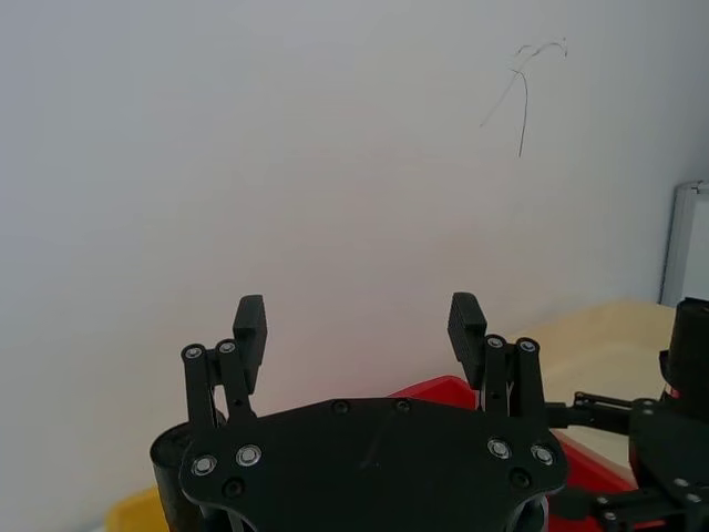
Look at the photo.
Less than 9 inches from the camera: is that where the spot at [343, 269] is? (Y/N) N
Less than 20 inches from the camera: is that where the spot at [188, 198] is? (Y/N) Y
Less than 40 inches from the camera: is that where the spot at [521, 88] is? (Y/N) Y
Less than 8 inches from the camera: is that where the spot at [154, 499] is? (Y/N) N
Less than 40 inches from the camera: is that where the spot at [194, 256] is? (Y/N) Y
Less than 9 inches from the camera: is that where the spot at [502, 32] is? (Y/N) N
